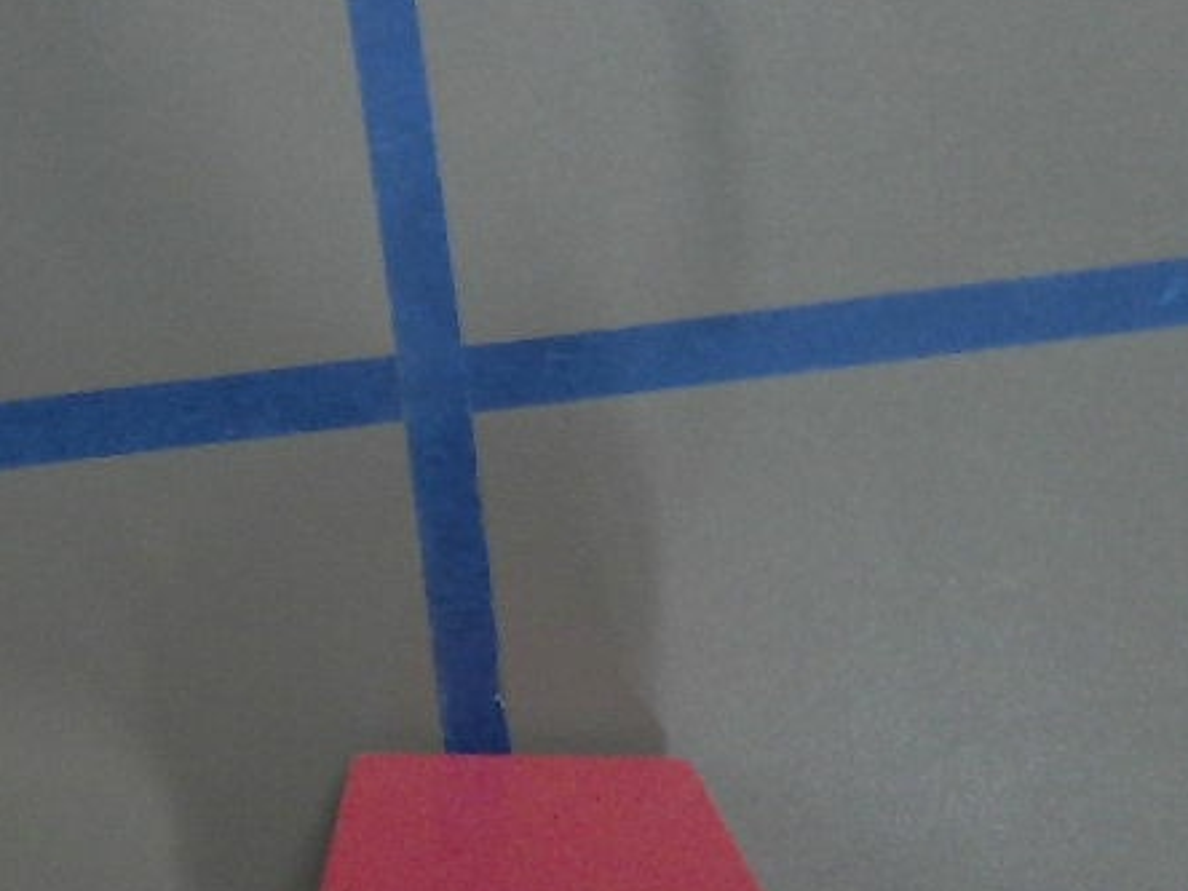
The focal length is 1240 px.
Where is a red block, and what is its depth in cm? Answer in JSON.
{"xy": [461, 852], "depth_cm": 15.4}
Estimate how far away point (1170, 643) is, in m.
0.188
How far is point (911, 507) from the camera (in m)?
0.187
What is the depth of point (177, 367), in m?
0.187
